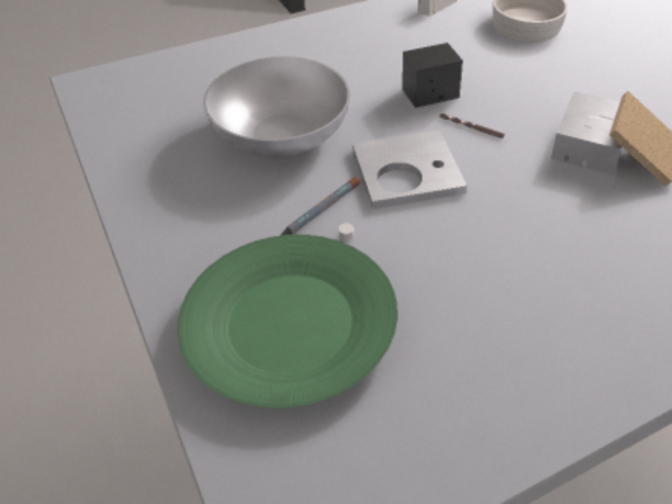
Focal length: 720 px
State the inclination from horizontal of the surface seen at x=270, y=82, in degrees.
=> ~55°
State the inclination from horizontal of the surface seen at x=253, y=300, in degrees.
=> ~0°
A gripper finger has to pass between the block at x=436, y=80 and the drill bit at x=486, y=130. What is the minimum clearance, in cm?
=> ~2.5 cm
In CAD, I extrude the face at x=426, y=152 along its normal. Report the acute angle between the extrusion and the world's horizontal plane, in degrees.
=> ~90°
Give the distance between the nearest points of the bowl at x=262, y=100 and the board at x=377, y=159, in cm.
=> ~2.4 cm
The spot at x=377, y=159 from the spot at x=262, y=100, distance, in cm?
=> ~17.9 cm
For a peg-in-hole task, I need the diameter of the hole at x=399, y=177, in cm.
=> ~5.1 cm
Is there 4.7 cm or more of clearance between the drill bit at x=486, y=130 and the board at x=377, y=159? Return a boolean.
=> false
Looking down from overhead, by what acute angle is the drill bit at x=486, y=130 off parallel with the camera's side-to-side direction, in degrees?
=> ~32°
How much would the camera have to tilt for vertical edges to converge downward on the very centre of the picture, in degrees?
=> ~43°
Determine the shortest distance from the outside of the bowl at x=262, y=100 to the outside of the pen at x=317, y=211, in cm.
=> ~5.4 cm
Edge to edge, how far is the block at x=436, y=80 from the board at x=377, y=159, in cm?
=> ~6.4 cm
